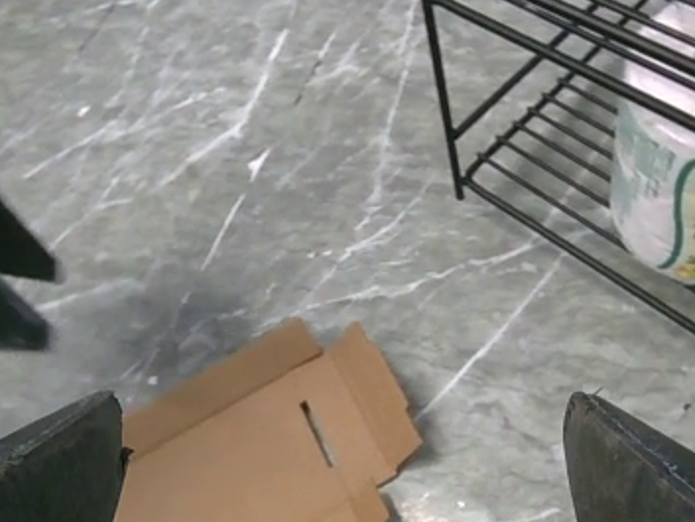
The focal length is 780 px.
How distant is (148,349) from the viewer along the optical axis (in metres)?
0.479

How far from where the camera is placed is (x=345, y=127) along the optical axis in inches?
20.62

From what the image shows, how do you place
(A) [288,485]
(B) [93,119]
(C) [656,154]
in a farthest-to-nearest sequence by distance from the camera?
(B) [93,119] > (A) [288,485] > (C) [656,154]

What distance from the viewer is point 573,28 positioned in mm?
315

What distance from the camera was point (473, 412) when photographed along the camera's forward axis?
0.393 m

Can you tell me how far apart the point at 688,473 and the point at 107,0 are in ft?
2.252

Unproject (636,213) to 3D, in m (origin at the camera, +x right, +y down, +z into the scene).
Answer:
(0.134, -0.022, 0.357)

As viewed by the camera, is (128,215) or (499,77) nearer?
(499,77)

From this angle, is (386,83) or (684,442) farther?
(386,83)

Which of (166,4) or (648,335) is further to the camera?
(166,4)

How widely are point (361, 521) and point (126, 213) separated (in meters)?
0.281

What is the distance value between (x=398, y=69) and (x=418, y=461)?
0.273 m

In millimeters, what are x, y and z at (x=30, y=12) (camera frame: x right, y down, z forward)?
(-284, -221, 715)

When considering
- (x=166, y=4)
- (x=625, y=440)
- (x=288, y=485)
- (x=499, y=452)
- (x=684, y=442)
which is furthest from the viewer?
(x=166, y=4)

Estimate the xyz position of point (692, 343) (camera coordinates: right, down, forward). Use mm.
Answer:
(171, 41, 377)

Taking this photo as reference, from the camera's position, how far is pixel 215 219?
20.33 inches

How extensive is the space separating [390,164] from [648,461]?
0.401 metres

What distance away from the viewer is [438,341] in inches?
16.55

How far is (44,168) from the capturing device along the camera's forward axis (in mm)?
597

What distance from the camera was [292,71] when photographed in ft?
1.862

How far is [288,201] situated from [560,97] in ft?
0.597

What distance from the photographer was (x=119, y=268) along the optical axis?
521mm

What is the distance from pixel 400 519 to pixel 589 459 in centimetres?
26.3
